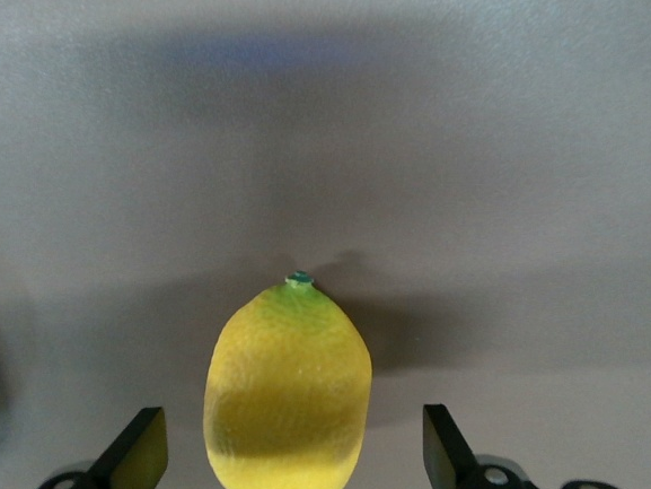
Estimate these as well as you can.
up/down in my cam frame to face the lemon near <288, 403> Up
